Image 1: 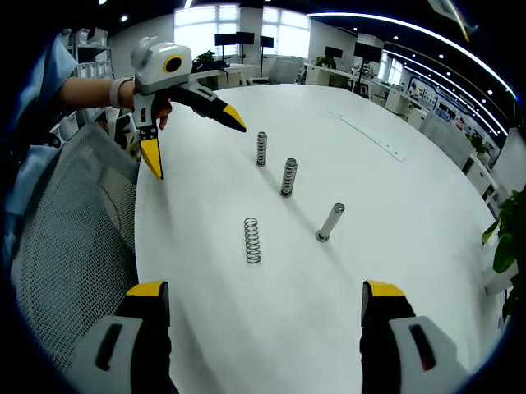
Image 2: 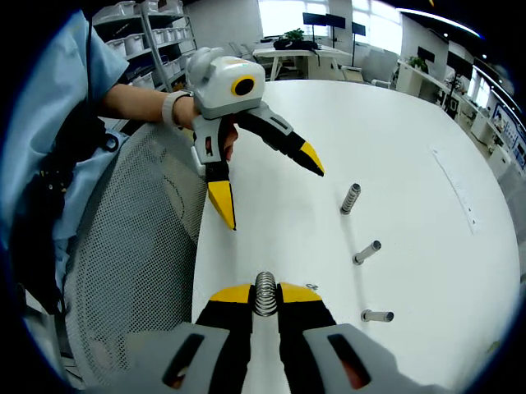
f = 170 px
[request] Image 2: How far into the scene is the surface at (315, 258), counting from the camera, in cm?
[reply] 22 centimeters
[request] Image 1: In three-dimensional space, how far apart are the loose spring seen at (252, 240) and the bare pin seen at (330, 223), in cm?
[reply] 9 centimeters
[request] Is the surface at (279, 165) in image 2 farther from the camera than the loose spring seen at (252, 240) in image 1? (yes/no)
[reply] yes
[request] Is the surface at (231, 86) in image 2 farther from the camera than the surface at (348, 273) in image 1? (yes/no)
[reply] no
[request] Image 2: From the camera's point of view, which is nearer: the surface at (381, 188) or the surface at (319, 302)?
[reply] the surface at (319, 302)
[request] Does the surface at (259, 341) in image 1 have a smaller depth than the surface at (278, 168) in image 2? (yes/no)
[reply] yes
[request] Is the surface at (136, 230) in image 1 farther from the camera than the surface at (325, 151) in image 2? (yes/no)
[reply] no
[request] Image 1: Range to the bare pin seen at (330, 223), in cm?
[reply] 18 centimeters
